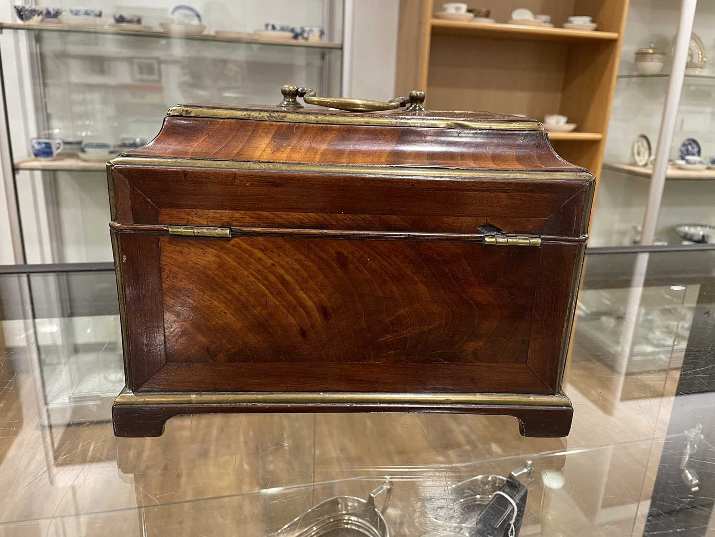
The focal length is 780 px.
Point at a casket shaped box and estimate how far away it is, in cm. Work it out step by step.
Location: (347, 261)
Endpoints: (115, 261), (580, 261)
Size in pixels = 580 - 115 = 465 px
True size ~ 24.1 cm
Depth = focal length * true size / size in pixels = 780 * 24.1 / 465 = 40.4 cm
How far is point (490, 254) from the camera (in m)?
0.40
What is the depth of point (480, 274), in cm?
40.7
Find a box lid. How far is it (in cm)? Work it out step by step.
Location: (350, 170)
Endpoints: (110, 167), (593, 177)
Size in pixels = sqrt((593 - 110)**2 + (177 - 167)**2) = 483 px
True size ~ 24.4 cm
Depth = focal length * true size / size in pixels = 780 * 24.4 / 483 = 39.4 cm
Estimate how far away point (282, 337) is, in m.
0.41
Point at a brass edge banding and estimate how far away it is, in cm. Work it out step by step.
Location: (350, 170)
Endpoints: (110, 163), (593, 177)
Size in pixels = sqrt((593 - 110)**2 + (177 - 163)**2) = 483 px
True size ~ 23.9 cm
Depth = focal length * true size / size in pixels = 780 * 23.9 / 483 = 38.6 cm
